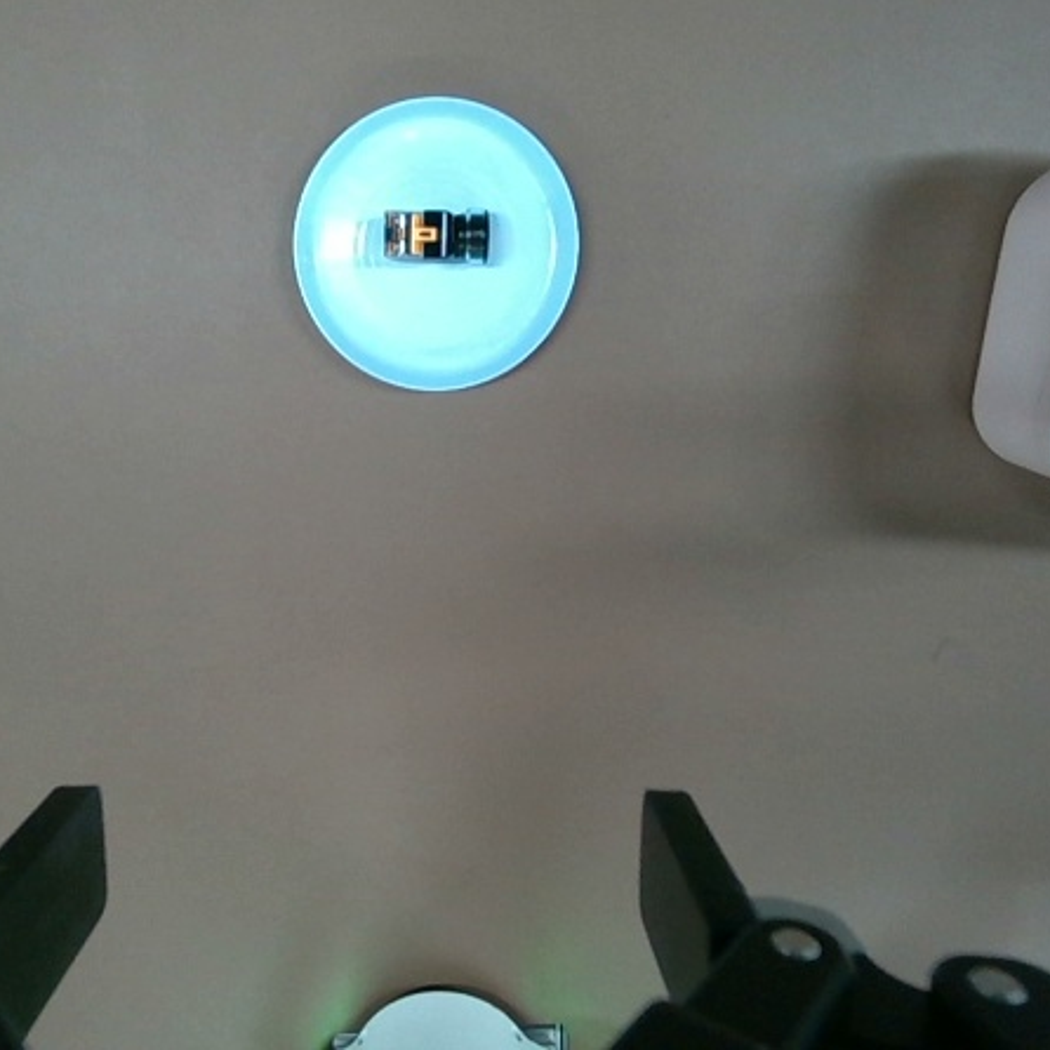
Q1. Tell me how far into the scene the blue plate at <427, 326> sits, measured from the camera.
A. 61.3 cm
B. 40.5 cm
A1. A. 61.3 cm

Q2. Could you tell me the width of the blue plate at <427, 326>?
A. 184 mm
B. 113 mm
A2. A. 184 mm

